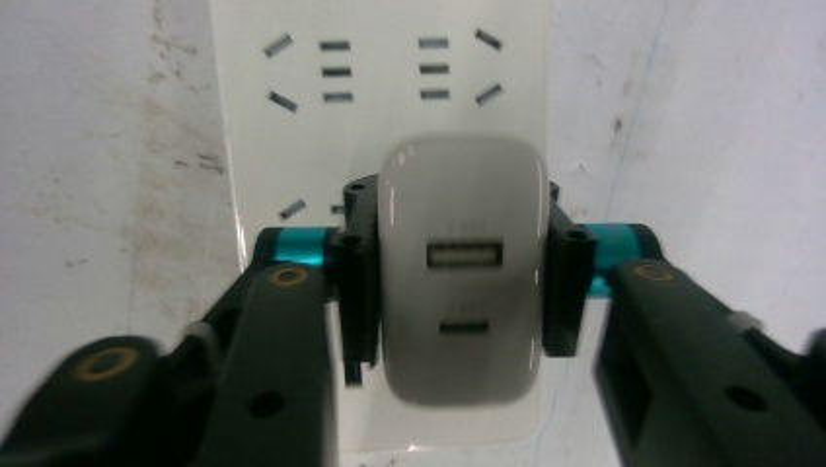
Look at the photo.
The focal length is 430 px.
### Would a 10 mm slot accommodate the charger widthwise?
Nope.

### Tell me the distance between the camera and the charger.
63 mm.

